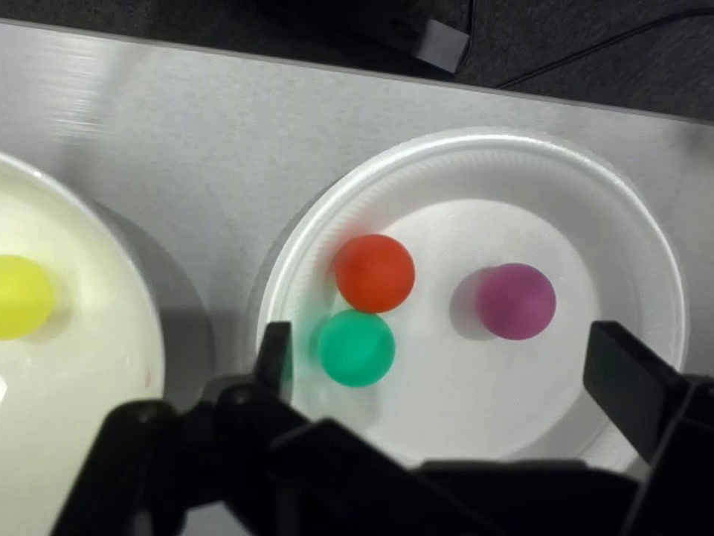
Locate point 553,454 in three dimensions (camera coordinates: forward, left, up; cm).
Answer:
(33.0, -11.7, -11.1)

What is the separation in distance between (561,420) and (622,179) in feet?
0.475

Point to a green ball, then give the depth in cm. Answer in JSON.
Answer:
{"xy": [356, 348], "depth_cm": 27.7}

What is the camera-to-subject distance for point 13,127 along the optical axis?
265 mm

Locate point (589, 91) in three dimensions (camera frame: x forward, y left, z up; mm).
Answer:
(970, -403, 306)

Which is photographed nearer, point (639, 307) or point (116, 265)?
point (116, 265)

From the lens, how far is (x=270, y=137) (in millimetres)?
283

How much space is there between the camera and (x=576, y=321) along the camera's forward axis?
32.4 centimetres

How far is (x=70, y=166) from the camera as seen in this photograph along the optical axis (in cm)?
27.2

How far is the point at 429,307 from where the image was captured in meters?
0.311

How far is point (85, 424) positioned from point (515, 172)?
10.11 inches

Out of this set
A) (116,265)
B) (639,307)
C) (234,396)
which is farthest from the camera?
(639,307)

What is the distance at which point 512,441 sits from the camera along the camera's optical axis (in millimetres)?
335

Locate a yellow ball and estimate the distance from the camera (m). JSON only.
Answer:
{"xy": [4, 297], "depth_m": 0.245}

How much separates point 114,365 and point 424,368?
169 mm

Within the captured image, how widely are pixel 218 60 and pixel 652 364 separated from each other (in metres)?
0.236

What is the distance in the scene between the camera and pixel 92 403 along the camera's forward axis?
27.5 centimetres

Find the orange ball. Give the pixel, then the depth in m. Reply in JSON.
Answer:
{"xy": [374, 273], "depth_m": 0.274}

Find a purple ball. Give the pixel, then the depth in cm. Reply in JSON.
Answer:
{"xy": [515, 301], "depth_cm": 28.1}

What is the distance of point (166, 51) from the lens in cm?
26.9

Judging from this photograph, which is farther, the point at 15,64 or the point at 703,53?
the point at 703,53
